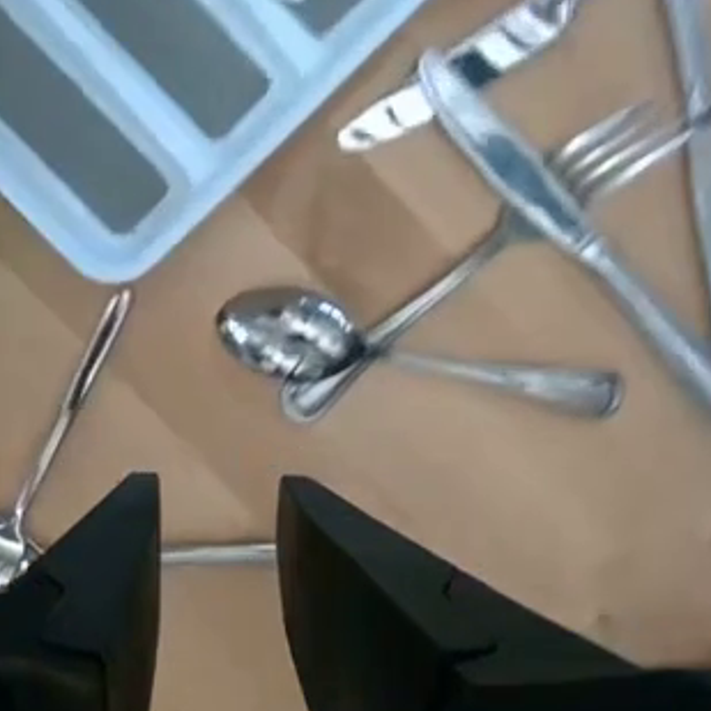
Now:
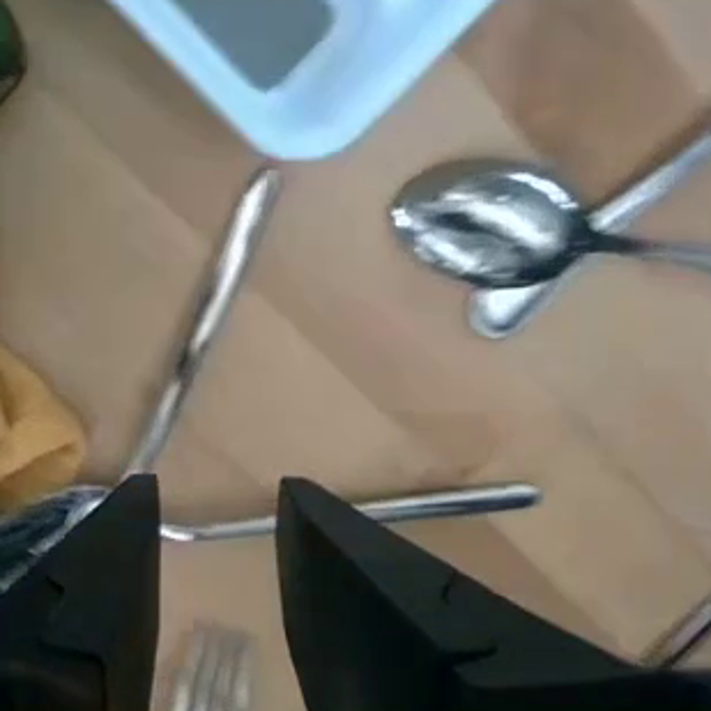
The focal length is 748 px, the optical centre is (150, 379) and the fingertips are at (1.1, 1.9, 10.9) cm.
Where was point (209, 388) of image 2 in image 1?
[80, 445]
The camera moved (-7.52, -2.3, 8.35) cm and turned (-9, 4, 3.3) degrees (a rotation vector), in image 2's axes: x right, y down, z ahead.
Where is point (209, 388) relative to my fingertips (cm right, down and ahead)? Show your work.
Same point in image 1: (80, 445)
Lens distortion: small
Without the rotation = (80, 445) rotated by (9, -4, -3.3) degrees = (28, 333)
Disparity in x = 28 - 209 = -181 px
Pixels from centre = 28 - 150 = -122 px
Depth = (focal length * move right - pixels from centre * move ahead) / disparity = (748 * (-7.52) - (-122) * 8.35) / (-181) = (-5624.96 - (-1018.7)) / (-181) = -4606.26 / (-181) = 25.4 cm
Right of the camera = (x - centre x) * depth / focal length = (209 - 150) * 25.4 / 748 = 2.0 cm
Down from the camera = (y - centre y) * depth / focal length = (388 - 379) * 25.4 / 748 = 0.3 cm
Offset = (right, down, depth) - fingertips = (2.0, 0.3, 25.4) - (1.1, 1.9, 10.9) = (0.9, -1.6, 14.5) cm
Would the fingertips close on that exact spot? no
